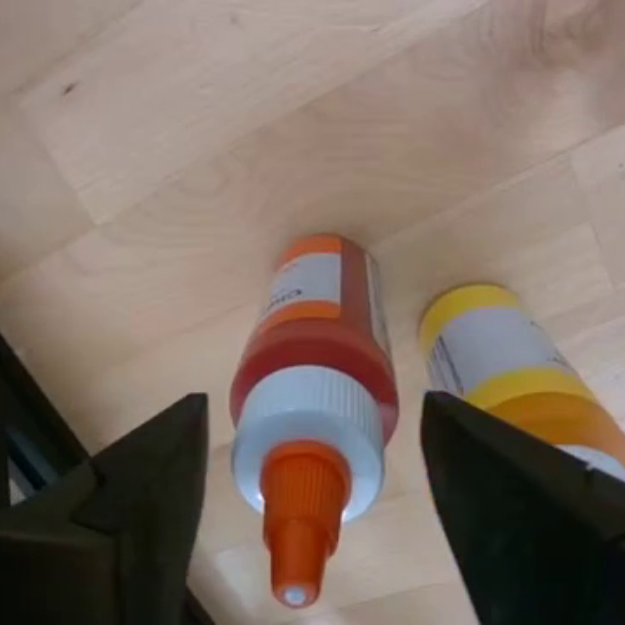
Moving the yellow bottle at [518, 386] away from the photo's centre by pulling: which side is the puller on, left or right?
right
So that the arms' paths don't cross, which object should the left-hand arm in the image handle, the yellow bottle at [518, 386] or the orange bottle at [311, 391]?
the orange bottle
